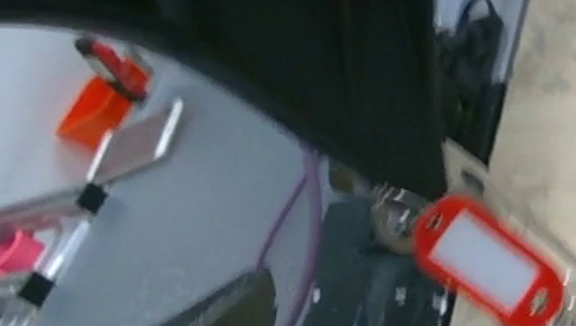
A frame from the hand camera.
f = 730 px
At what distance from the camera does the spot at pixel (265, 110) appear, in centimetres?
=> 18.2 centimetres.
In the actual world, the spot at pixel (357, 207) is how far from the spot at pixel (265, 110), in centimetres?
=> 33.9 centimetres.
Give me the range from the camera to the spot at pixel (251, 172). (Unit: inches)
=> 26.0 inches.
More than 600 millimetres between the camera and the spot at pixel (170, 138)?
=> Yes.
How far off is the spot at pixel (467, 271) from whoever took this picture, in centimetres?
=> 19.8 centimetres.
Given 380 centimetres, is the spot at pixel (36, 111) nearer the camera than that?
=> Yes.
